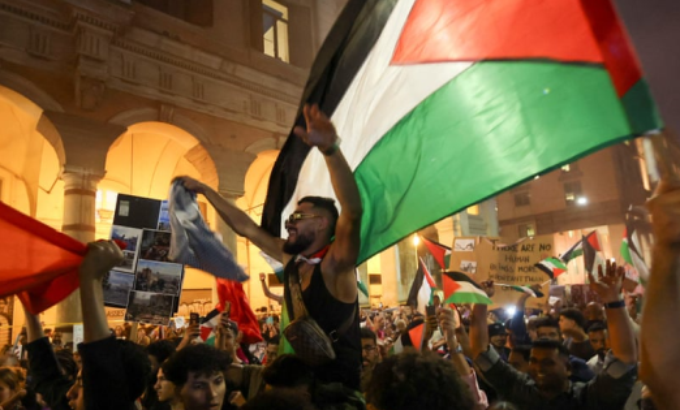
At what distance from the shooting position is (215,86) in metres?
13.2

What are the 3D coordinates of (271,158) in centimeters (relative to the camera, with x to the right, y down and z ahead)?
(-205, -138, 1538)

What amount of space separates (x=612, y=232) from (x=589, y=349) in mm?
43705

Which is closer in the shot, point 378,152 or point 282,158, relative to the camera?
point 378,152

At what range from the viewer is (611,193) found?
46.6 meters

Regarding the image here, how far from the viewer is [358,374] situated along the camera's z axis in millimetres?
2680

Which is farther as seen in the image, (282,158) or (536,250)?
(536,250)

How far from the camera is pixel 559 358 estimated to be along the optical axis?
3129 mm

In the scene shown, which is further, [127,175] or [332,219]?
[127,175]

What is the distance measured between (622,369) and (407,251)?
663 inches

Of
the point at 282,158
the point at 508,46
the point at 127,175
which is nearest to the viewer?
the point at 508,46

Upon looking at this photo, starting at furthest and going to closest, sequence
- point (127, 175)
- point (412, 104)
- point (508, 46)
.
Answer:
point (127, 175) → point (412, 104) → point (508, 46)

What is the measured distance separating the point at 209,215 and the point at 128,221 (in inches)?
345

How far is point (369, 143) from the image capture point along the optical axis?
129 inches

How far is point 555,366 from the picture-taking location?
3.10 meters

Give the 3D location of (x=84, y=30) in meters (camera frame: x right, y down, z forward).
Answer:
(-5.28, -3.59, 10.52)

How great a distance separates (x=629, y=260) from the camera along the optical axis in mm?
9095

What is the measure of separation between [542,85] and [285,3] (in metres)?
15.6

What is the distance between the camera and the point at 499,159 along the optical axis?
2477 millimetres

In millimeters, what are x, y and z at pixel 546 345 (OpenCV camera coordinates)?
(1221, 840, 3163)

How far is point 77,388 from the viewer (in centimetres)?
254

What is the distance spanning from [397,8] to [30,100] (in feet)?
30.7

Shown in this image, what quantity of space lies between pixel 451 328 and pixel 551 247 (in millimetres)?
4988
